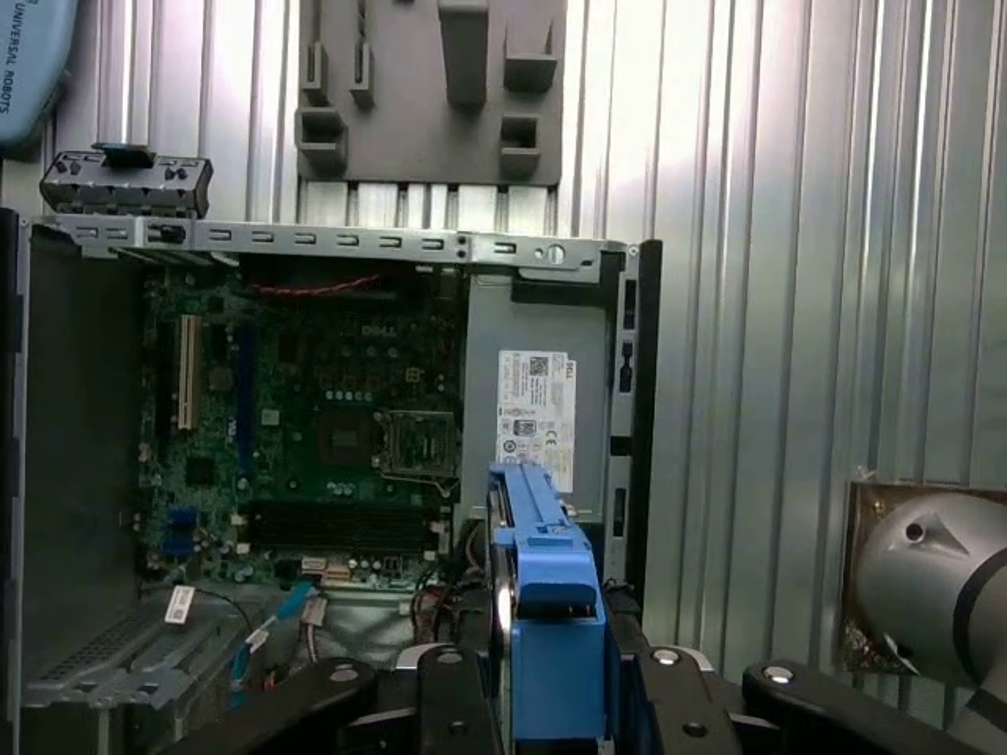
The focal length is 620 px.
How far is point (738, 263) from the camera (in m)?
0.502
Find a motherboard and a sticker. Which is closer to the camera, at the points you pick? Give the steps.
Motherboard: pixel (302, 416), depth: about 47.6 cm
Sticker: pixel (537, 381), depth: about 34.1 cm
Compare the depths: 34.1 < 47.6
Answer: sticker
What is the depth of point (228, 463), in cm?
47.6
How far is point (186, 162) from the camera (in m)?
0.365
